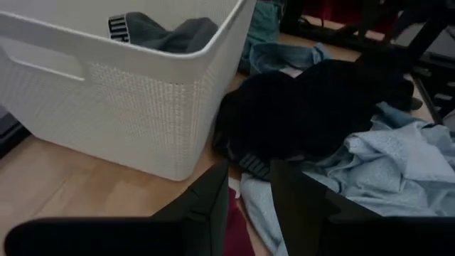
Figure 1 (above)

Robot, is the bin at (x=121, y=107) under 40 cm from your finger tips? yes
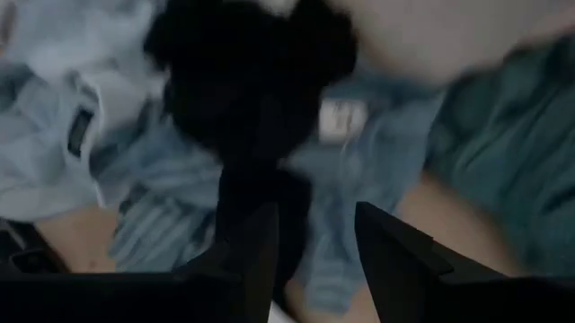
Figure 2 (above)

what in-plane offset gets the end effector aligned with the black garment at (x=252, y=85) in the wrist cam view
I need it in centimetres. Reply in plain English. Correction is 4 cm to the left and 3 cm up.
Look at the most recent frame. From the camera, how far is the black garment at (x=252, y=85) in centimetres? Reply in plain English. About 24 cm.
